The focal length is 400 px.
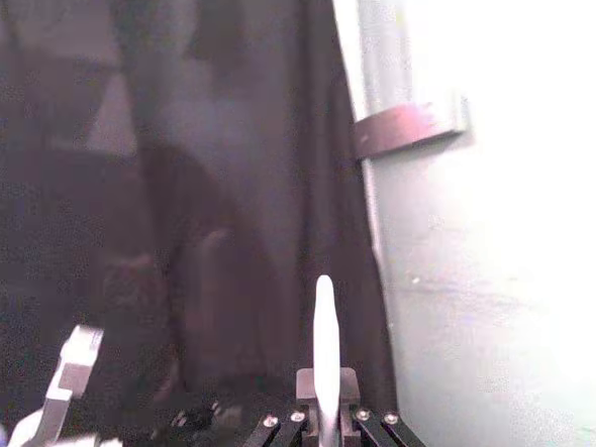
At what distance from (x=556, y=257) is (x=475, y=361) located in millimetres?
267

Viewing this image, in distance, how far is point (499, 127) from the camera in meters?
0.71

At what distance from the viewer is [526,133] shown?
0.68m

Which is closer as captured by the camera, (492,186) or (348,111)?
(492,186)

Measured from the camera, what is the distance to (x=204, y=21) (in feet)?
2.82

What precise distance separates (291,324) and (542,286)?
0.52 m

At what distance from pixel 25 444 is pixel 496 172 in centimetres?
76.7

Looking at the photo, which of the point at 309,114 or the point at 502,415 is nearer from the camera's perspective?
the point at 502,415

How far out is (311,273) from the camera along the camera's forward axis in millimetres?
942

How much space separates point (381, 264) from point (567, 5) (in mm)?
595

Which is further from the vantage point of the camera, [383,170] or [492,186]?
[383,170]

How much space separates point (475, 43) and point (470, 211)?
1.014 ft

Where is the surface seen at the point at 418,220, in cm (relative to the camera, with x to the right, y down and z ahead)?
(26.4, -0.6, 87.2)

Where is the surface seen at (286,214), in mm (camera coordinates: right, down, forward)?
(-27, -21, 934)

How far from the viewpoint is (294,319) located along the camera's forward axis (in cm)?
93.3

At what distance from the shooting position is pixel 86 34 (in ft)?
2.53

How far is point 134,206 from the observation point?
31.85 inches

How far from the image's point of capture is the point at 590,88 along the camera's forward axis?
597 millimetres

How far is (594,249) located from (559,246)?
1.94 inches

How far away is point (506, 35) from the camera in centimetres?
68.6

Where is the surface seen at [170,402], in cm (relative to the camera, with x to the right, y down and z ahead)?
(-27.0, 37.8, 82.8)
